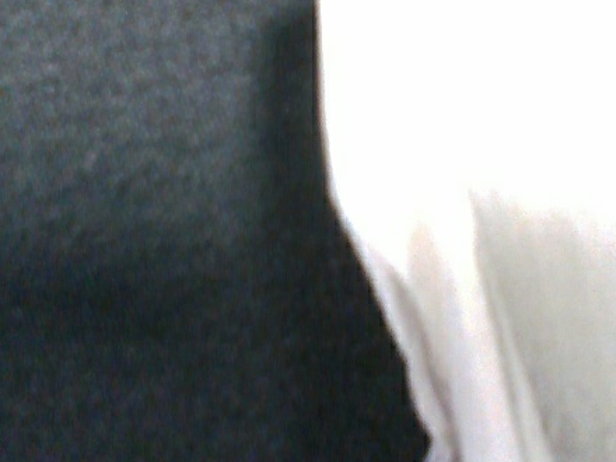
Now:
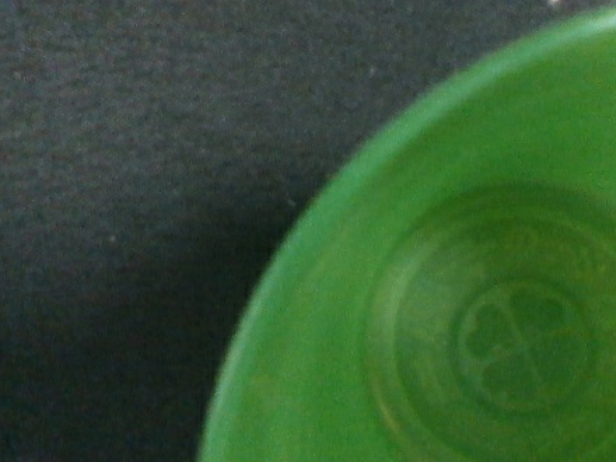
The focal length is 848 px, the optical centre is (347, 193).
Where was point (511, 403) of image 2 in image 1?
out of view
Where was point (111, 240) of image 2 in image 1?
out of view
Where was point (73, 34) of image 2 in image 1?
out of view
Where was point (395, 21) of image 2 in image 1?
out of view
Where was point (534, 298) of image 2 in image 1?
out of view
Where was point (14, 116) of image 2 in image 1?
out of view
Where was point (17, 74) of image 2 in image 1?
out of view
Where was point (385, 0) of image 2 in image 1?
out of view
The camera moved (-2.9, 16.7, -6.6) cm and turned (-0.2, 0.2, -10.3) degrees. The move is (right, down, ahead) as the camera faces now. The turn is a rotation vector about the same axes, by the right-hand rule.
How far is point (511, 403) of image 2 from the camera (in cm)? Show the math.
Same point in image 1: out of view, so can't triangulate
Depth by eye ~ 14.1 cm
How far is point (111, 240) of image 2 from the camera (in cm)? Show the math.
Same point in image 1: out of view, so can't triangulate
Depth by eye ~ 14.3 cm
